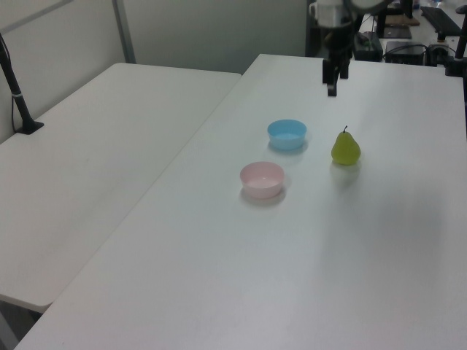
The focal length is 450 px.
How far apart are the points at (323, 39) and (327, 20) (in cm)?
5.7
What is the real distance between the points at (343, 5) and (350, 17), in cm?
3.5
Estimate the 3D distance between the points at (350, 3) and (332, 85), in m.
0.23
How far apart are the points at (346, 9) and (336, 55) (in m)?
0.11
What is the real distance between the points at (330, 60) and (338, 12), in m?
0.10
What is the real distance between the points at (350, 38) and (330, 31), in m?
0.05
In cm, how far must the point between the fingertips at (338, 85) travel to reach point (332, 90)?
5.9
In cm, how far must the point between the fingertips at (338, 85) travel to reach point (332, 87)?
6.1
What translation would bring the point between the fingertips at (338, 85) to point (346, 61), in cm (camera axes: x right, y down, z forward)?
1.8, -5.9, -0.8
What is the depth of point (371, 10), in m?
0.87
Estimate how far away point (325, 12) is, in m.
0.98
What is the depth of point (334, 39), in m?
1.02
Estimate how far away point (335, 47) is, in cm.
102.8
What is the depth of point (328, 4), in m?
0.97
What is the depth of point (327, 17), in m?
0.98
